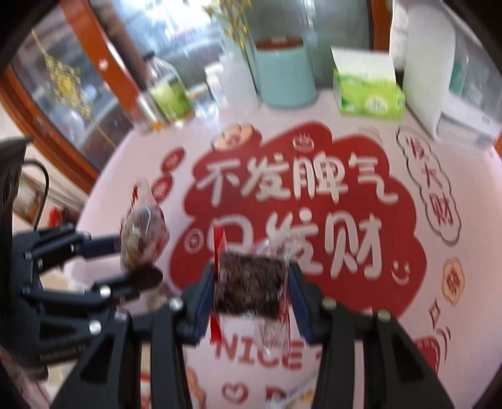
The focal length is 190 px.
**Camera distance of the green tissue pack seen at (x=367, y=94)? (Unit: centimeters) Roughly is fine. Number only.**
23

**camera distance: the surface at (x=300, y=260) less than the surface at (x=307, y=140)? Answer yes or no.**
Yes.

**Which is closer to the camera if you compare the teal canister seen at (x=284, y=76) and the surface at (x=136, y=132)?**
teal canister seen at (x=284, y=76)

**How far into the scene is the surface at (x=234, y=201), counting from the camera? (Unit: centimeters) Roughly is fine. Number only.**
25

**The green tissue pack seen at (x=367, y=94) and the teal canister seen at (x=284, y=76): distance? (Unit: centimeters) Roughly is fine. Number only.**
15

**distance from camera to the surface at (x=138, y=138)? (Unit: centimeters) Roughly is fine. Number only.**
45

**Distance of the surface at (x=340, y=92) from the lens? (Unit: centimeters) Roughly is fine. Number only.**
26

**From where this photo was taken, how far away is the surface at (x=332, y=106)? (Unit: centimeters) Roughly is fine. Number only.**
31

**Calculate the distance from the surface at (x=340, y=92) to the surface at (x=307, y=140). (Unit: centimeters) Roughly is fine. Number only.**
12

